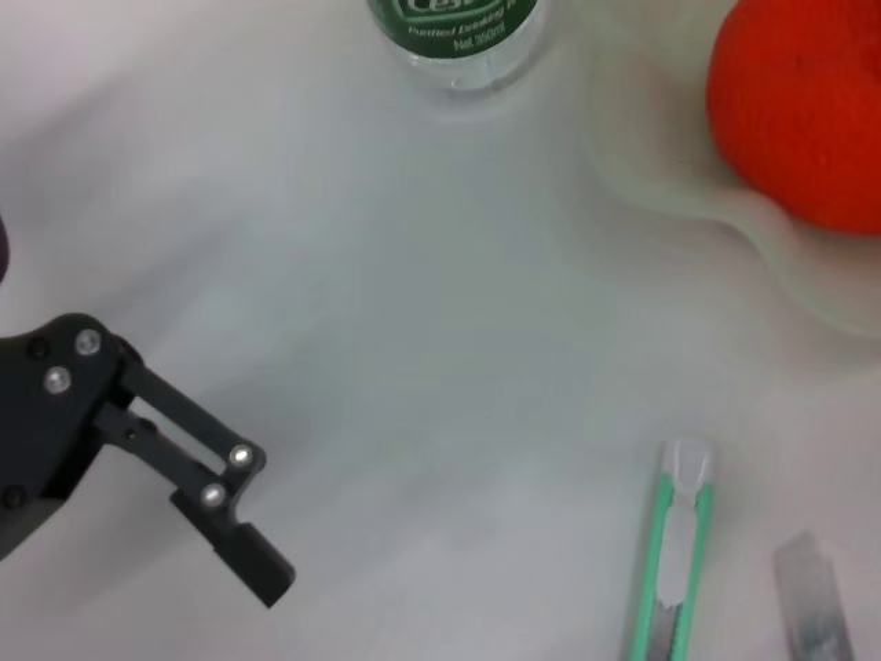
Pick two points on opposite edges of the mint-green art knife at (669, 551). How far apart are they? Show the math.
True span ≈ 1.6 cm
Opposite edges: (648, 548), (703, 557)
Span in the image = √((703 − 648)² + (557 − 548)²) = 56 px
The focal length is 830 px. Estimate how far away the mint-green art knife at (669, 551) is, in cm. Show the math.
Distance from the camera = focal length × true span ÷ span in the image = 830 × 1.6 ÷ 56 = 23.7 cm
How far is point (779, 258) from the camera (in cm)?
22.8
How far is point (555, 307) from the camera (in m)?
0.277
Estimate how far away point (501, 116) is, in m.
0.297
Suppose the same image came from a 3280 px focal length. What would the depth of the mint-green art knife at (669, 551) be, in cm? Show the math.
Distance from the camera = focal length × true span ÷ span in the image = 3280 × 1.6 ÷ 56 = 93.7 cm
